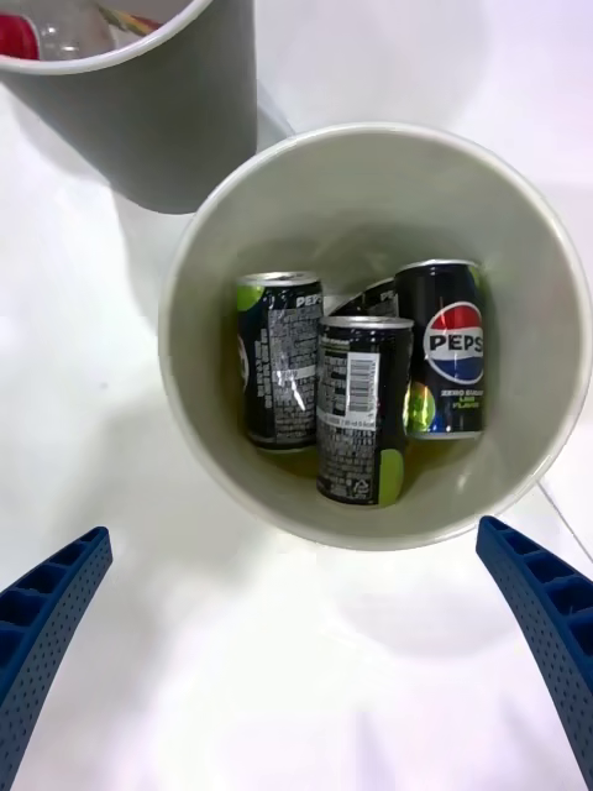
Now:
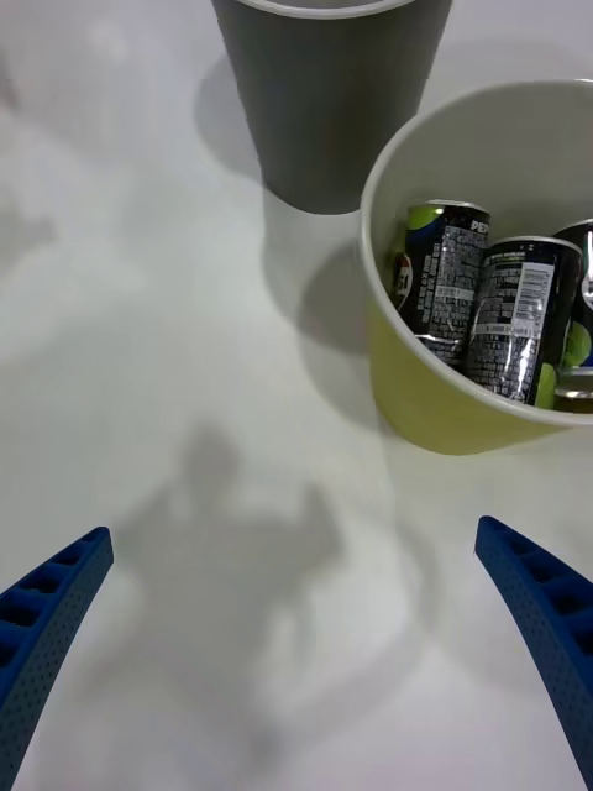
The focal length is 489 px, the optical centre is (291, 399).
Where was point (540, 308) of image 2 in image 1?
[370, 399]
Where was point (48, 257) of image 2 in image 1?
out of view
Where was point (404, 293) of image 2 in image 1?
[244, 377]
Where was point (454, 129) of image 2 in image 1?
[259, 192]
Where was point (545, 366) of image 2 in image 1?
[386, 452]
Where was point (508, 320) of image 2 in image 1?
[342, 413]
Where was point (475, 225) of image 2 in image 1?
[300, 301]
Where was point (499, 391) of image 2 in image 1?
[344, 483]
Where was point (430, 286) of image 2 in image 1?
[266, 372]
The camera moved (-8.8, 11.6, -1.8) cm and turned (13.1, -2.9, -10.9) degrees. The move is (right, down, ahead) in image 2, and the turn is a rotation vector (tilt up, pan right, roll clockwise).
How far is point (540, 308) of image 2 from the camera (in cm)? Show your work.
Same point in image 1: (370, 399)
Lens distortion: small
With the camera's turn undone = (370, 399) rotated by (-13.1, 2.9, 10.9) degrees = (386, 531)
Disparity in y = 531 - 308 = 223 px
Pixels from centre = 531 - 399 = 132 px
Depth = (focal length · move down - pixels from centre · move ahead) / disparity = (489 · 11.6 - 132 · (-1.8)) / 223 = (5672.4 - (-237.6)) / 223 = 5910 / 223 = 26.5 cm
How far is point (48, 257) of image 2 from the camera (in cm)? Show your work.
Same point in image 1: out of view, so can't triangulate
Depth ≈ 52.5 cm
